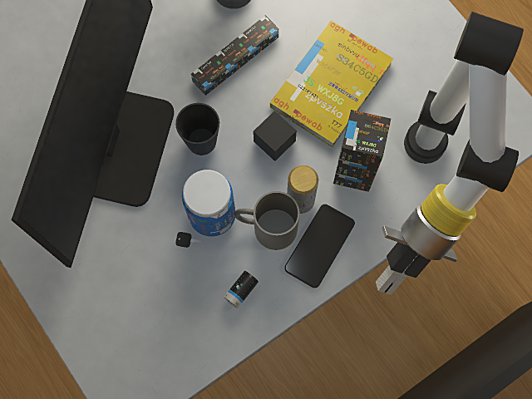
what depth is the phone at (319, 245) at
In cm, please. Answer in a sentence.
The phone at (319, 245) sits about 151 centimetres away.
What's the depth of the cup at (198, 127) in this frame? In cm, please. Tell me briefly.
158 centimetres, roughly.
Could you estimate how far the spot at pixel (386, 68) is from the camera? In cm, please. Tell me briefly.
Somewhere near 159 centimetres.
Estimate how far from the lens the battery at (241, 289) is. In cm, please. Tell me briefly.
147 centimetres, roughly.
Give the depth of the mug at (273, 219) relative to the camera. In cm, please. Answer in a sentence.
It's roughly 153 centimetres from the lens.
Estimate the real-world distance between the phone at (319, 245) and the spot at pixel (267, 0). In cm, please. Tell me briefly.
Roughly 52 centimetres.
